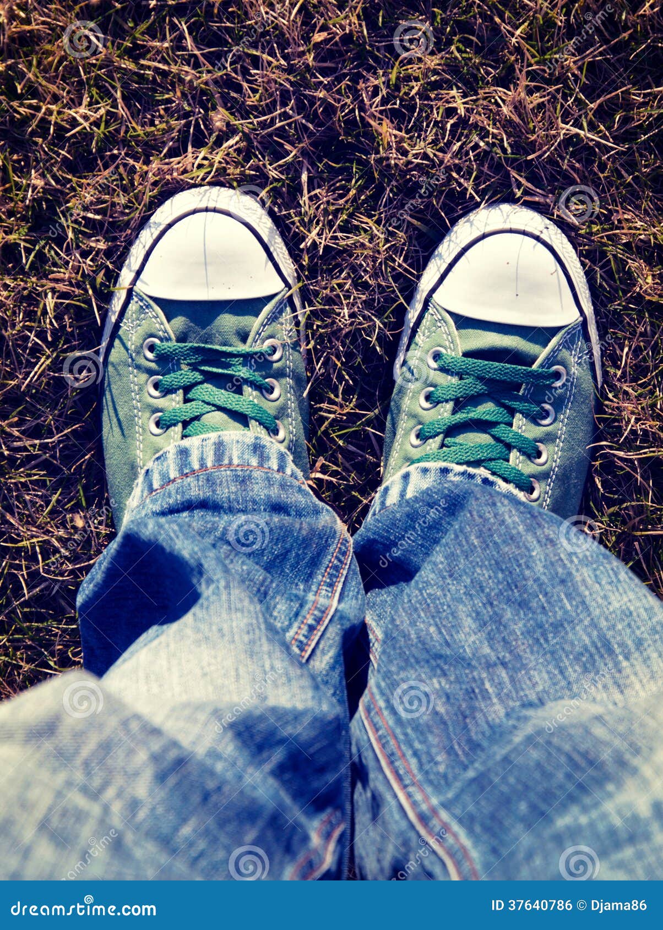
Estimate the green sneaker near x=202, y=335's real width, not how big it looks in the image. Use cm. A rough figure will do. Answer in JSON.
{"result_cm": 10}
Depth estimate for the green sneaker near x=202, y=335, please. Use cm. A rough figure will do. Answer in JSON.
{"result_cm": 50}
